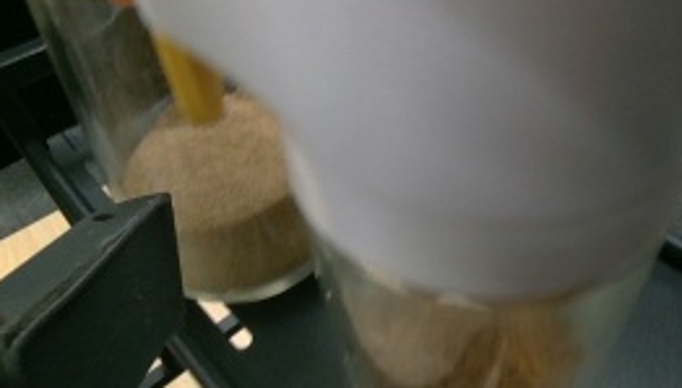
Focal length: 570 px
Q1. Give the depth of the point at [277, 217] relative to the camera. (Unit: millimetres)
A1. 151

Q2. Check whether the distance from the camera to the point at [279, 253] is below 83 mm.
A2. no

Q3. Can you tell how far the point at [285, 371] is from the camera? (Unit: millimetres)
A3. 158

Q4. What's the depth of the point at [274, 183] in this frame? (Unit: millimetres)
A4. 147

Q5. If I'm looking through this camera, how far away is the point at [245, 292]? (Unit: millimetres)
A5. 163

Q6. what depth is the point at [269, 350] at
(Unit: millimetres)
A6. 162

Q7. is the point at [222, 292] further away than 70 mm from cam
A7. yes

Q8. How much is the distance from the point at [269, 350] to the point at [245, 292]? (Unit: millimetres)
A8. 17

